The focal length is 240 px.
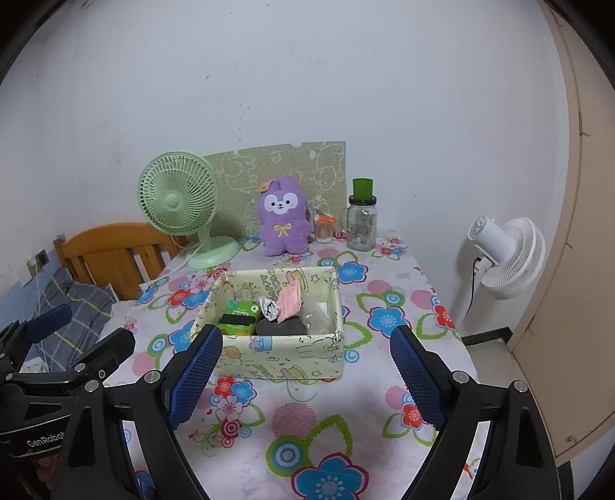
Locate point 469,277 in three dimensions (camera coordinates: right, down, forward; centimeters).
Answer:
(68.7, 5.8, 82.0)

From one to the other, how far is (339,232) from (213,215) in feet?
1.267

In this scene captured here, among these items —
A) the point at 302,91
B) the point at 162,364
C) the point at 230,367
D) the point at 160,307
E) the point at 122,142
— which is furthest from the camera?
the point at 122,142

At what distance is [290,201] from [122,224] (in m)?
0.687

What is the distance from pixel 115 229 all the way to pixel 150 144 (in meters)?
0.374

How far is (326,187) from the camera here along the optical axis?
68.1 cm

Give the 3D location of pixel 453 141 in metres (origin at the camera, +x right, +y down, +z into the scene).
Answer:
(0.471, -0.387, 0.573)

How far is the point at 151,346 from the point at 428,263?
885 millimetres

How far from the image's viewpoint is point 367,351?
347 millimetres

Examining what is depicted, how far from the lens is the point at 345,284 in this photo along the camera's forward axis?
506 millimetres

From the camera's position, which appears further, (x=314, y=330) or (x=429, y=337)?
(x=429, y=337)

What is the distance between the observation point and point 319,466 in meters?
0.200

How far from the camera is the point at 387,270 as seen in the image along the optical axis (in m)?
0.534

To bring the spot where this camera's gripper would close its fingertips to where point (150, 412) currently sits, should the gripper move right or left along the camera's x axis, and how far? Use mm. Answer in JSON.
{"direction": "left", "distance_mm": 51}

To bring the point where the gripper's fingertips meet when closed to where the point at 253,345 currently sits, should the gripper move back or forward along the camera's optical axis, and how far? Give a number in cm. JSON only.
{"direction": "forward", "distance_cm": 13.4}

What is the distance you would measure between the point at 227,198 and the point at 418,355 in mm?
727

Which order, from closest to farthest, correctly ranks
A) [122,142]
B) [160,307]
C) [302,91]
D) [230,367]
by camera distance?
[230,367]
[160,307]
[302,91]
[122,142]

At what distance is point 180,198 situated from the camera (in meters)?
0.473

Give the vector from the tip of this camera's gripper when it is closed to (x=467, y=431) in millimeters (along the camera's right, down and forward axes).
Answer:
(47, 14, -85)

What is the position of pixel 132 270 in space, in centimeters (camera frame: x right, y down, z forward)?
(-74.7, 3.4, 82.3)

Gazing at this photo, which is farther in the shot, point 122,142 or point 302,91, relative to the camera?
point 122,142

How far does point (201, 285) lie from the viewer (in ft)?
1.775

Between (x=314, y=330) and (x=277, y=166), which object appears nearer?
(x=314, y=330)

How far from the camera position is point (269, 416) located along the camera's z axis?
0.265 metres

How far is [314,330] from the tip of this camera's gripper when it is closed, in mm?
200

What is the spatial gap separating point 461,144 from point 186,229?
85.9cm

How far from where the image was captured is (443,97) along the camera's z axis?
502mm
